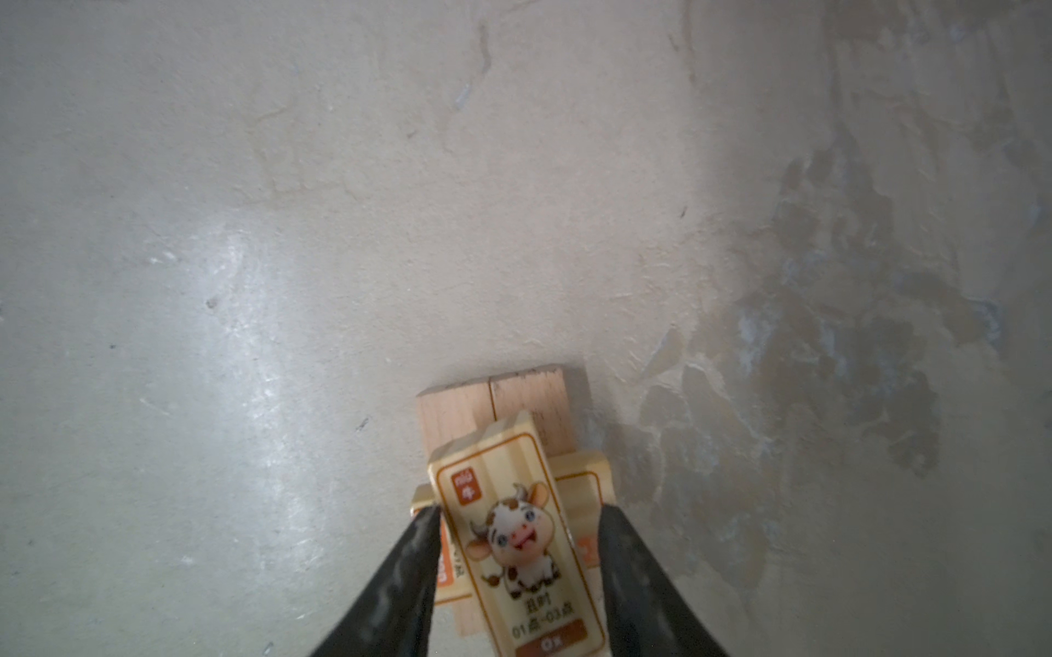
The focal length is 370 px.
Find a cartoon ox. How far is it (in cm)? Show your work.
Position in the image: (516, 532)
Edges: (506, 498), (516, 598)
Size in pixels = √((516 - 506)² + (598 - 498)²) = 100 px
Actual size ≈ 2.4 cm
Distance = focal length · actual size / size in pixels = 370 · 2.4 / 100 = 8.9 cm
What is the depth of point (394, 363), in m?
0.135
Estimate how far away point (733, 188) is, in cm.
14.4
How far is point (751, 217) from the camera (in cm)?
14.4
